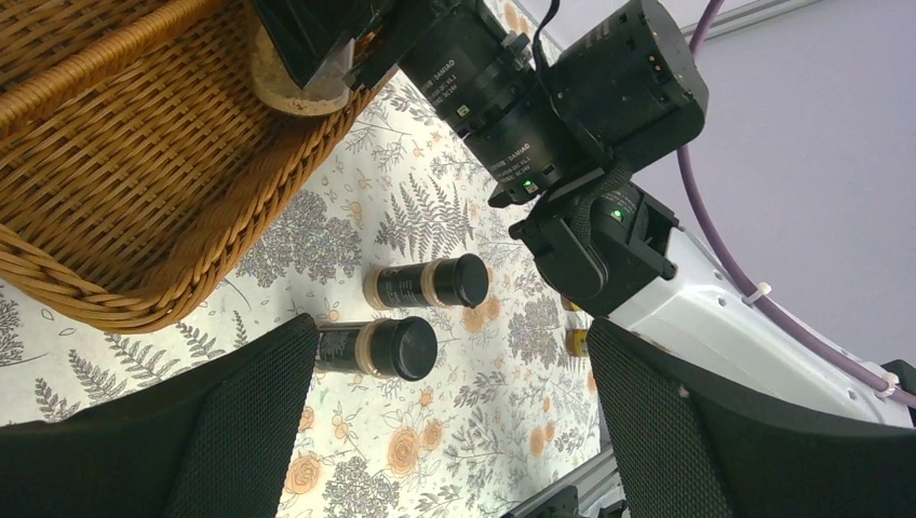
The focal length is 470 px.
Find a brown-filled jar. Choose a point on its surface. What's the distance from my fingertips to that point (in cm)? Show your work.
Where the fingertips would meet: pixel (453, 322), depth ≈ 14.9 cm
Brown-filled jar: pixel (443, 283), depth ≈ 34.5 cm
Forward = object depth − fingertip depth = 34.5 − 14.9 = 19.6 cm
Right of the fingertips ≈ -1.0 cm
Down from the fingertips ≈ -0.5 cm
Distance = √(forward² + right² + down²) = √(19.6² + (-1.0)² + (-0.5)²) = 19.6 cm
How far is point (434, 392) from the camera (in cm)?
46.0
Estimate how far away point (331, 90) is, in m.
0.28
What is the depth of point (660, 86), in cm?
20.4
